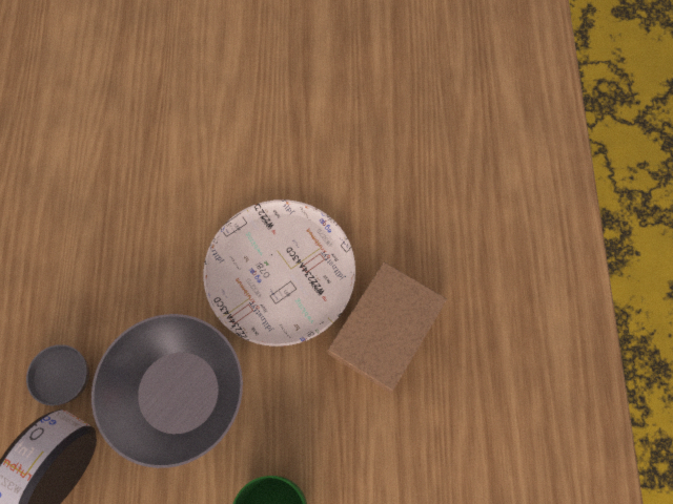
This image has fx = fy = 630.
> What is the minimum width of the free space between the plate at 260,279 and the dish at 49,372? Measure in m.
0.119m.
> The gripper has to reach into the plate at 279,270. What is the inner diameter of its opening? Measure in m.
0.137m.
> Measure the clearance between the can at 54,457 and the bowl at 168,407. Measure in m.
0.004m.
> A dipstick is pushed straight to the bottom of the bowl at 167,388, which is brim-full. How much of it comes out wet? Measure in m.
0.036m.
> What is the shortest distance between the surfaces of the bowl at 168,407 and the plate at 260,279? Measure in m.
0.022m.
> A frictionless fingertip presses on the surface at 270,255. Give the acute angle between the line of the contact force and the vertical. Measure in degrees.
0 deg.
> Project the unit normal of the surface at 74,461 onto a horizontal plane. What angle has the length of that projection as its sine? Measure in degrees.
90 deg.
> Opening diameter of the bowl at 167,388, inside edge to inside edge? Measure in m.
0.121m.
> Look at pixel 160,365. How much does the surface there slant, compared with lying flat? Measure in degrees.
1 deg.
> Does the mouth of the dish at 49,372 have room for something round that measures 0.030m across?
Yes.
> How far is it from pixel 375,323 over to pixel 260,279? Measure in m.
0.118m.
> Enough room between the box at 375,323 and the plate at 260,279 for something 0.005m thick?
Yes.
